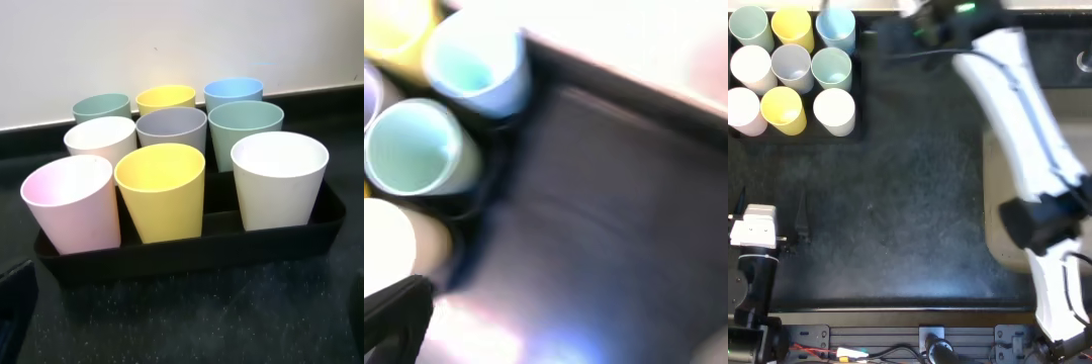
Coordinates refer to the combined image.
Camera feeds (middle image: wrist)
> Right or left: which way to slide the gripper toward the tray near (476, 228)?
left
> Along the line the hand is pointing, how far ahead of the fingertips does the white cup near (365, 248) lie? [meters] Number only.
0.124
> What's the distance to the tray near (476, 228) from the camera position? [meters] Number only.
0.332
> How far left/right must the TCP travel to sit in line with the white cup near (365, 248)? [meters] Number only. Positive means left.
0.173
